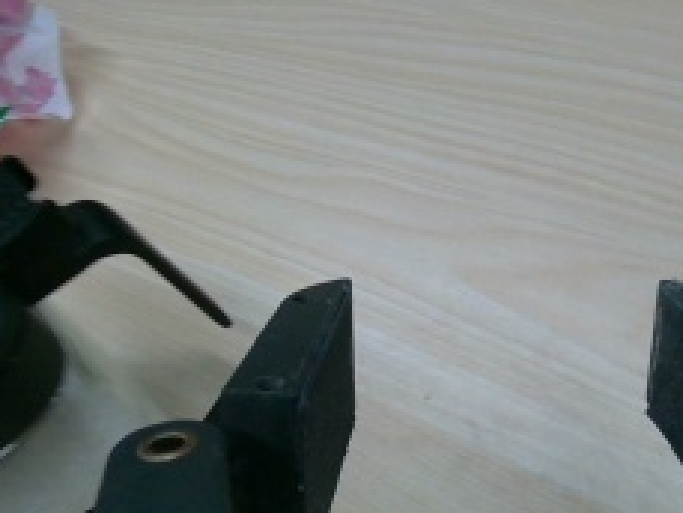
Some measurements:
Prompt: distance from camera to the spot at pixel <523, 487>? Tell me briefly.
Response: About 6.5 inches.

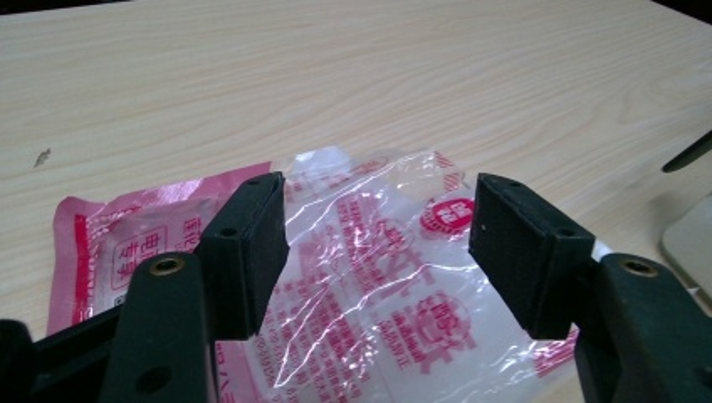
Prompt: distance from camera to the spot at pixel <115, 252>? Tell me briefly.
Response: About 6.2 inches.

